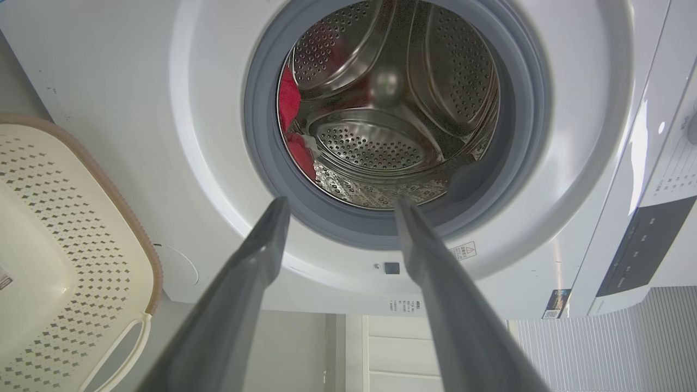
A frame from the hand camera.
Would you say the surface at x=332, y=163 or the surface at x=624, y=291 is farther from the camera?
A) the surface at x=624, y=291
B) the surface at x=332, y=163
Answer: B) the surface at x=332, y=163
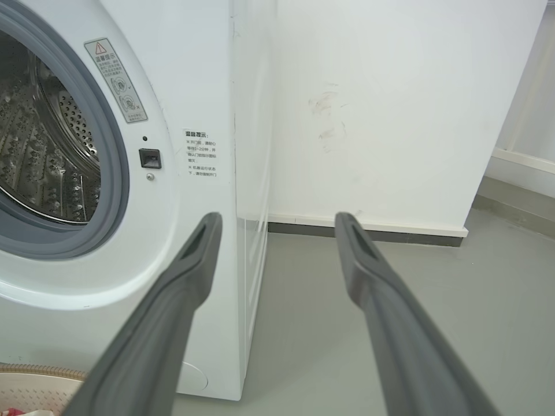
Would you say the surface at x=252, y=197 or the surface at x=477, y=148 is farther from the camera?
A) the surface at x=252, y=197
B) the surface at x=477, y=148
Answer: B) the surface at x=477, y=148
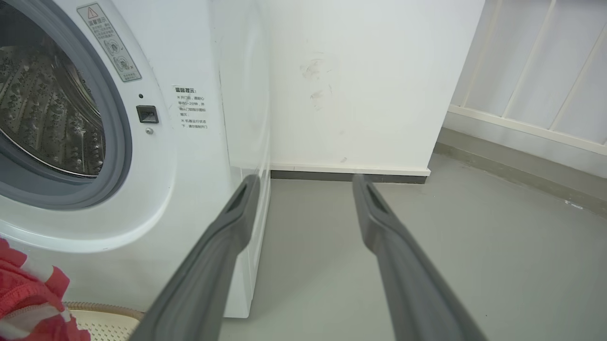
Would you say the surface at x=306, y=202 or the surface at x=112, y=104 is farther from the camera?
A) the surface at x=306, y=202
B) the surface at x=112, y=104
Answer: A) the surface at x=306, y=202
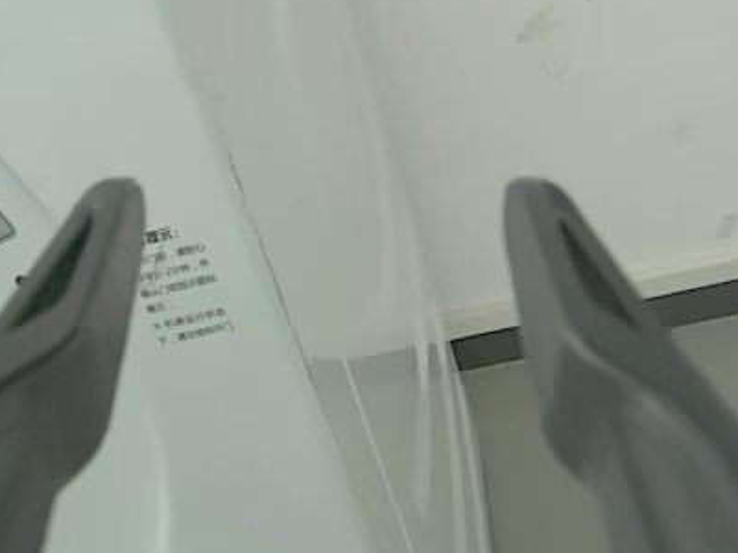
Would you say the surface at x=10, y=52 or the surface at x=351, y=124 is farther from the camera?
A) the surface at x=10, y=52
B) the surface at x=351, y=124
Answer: B) the surface at x=351, y=124
